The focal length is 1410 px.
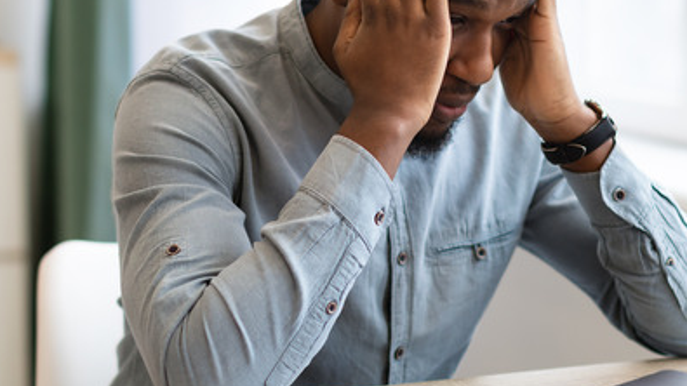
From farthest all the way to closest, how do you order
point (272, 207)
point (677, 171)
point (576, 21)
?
point (576, 21) → point (677, 171) → point (272, 207)

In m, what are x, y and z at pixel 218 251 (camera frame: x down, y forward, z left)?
(0.06, 1.39, 0.12)

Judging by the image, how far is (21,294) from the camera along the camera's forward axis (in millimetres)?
3139

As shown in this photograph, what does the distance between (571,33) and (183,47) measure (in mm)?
1578

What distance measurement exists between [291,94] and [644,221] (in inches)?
16.8

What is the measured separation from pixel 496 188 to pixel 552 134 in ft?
0.61

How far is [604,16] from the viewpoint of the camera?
117 inches

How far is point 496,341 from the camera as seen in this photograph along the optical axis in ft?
9.38

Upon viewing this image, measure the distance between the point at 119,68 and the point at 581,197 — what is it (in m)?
1.60

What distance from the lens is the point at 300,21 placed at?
166 centimetres

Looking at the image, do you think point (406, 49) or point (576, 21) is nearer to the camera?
point (406, 49)

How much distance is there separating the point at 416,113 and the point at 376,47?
0.08m

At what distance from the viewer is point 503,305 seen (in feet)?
9.31

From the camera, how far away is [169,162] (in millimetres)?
1456

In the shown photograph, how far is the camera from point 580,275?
1768 mm

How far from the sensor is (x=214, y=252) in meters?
1.39

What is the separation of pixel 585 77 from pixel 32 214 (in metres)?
1.27

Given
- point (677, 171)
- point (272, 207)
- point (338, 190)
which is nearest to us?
point (338, 190)

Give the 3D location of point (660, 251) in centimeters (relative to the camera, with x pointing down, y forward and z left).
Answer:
(7, 158, -36)

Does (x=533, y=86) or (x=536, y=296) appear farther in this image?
(x=536, y=296)

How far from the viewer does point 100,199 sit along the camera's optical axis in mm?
2994

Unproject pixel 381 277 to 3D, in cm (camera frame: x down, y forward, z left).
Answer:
(10, 165, -4)

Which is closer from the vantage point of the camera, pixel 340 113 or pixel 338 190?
pixel 338 190
